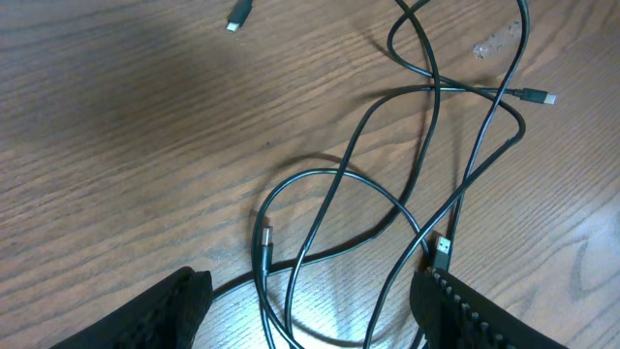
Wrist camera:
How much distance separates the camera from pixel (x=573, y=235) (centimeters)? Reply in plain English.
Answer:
Depth: 32.0 centimetres.
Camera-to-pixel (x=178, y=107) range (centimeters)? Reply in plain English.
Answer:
Close to 23.4 centimetres.
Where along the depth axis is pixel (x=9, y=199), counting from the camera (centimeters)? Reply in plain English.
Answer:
20.0 centimetres from the camera.
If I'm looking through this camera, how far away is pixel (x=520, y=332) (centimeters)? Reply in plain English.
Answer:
Roughly 6.0 centimetres from the viewpoint.
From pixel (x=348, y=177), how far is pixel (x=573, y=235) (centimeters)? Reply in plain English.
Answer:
The distance is about 25.3 centimetres.
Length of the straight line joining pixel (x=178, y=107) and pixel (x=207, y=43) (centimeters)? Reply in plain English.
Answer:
Around 5.6 centimetres, point to point.
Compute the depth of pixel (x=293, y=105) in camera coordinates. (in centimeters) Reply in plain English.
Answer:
25.7 centimetres from the camera.
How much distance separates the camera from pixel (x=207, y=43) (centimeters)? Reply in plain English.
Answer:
I'd say 24.5 centimetres.
